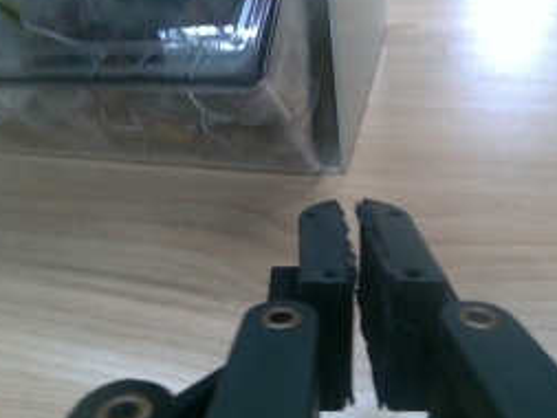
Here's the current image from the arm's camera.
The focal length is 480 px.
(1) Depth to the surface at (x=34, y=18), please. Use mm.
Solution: 185
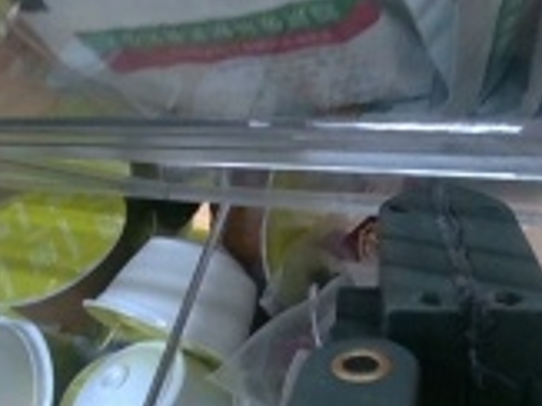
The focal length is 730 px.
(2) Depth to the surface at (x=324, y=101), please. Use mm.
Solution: 145
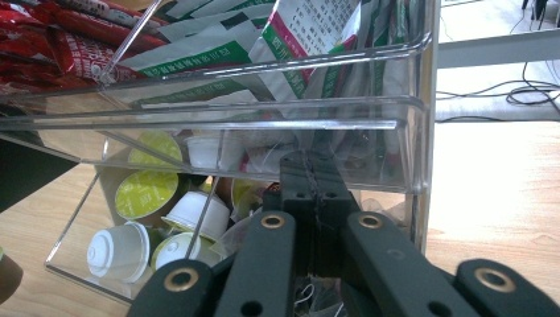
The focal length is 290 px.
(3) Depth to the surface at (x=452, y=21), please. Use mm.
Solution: 2540
